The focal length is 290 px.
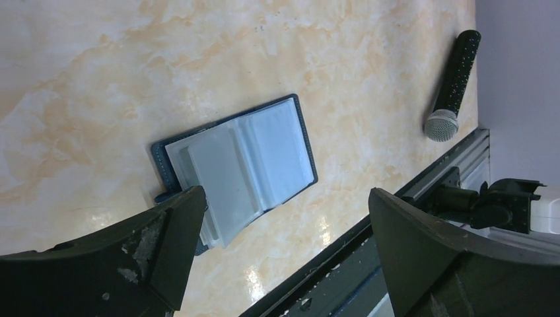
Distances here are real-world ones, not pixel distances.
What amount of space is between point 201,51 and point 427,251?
222 millimetres

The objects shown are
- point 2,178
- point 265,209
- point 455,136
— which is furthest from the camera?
point 455,136

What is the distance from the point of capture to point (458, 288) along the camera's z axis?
0.234 ft

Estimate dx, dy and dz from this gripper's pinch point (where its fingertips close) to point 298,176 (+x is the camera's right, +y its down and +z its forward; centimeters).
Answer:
(1.5, -0.1, 15.6)

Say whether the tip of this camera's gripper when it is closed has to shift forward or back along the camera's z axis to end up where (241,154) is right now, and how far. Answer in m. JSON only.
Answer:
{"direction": "forward", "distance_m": 0.105}

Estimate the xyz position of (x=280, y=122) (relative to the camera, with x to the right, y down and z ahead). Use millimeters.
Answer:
(-4, -36, 287)

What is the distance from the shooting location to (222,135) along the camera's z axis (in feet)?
0.799

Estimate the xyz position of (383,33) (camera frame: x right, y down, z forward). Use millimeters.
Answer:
(138, -175, 397)

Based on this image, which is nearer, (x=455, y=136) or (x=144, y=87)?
(x=144, y=87)

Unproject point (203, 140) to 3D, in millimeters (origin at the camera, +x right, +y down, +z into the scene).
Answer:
(-65, -15, 229)

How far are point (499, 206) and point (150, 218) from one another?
19.91 inches

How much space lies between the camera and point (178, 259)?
115mm

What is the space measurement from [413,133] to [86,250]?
48.9 cm

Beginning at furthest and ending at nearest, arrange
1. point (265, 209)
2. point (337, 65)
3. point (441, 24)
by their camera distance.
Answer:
1. point (441, 24)
2. point (337, 65)
3. point (265, 209)

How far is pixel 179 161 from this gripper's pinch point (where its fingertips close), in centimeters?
11.2

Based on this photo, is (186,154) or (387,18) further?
(387,18)

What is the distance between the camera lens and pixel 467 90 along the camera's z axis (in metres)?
0.614

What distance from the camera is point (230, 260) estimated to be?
276 mm

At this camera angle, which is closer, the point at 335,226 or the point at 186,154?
the point at 186,154

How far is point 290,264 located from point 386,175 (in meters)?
0.209

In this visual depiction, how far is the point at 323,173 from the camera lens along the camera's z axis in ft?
1.137

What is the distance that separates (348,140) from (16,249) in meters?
0.326

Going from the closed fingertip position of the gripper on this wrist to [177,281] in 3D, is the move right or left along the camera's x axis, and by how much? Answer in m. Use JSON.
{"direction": "left", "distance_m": 0.043}

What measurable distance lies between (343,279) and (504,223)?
26.8 centimetres

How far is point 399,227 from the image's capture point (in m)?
0.109

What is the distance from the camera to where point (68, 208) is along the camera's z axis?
0.624ft

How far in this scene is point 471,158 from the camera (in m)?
0.660
